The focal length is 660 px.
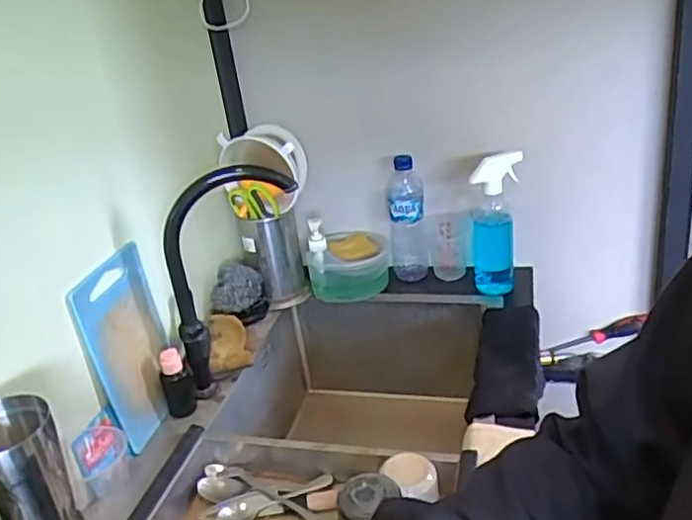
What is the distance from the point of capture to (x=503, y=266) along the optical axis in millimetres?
1216

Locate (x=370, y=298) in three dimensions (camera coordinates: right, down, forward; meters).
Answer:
(0.045, 0.069, 1.209)

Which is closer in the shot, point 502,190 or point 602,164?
point 502,190

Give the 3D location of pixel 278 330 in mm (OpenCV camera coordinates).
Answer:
(-119, 125, 1177)

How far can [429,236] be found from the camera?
1265 millimetres

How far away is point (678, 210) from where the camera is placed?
108.2 cm

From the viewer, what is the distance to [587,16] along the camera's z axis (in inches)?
46.28

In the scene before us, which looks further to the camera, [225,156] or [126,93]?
[225,156]

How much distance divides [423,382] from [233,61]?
0.679m

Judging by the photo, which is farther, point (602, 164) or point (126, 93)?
point (602, 164)

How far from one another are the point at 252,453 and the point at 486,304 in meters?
0.488

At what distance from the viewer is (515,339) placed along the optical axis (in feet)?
3.385

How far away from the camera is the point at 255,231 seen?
1.150 m

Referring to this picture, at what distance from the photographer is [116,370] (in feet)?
2.796

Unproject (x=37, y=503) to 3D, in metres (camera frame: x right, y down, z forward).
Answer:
(-0.287, 0.226, 0.615)

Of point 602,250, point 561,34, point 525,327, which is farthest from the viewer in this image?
point 602,250

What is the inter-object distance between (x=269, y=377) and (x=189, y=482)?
29.9cm

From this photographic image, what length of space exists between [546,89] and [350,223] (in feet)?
1.431

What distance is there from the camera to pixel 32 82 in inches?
34.04

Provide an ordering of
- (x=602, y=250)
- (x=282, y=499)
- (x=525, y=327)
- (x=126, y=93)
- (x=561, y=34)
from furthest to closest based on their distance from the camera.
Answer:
1. (x=602, y=250)
2. (x=561, y=34)
3. (x=525, y=327)
4. (x=126, y=93)
5. (x=282, y=499)

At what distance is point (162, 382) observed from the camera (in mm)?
921

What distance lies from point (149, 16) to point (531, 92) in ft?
2.282

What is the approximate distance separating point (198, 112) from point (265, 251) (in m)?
0.262
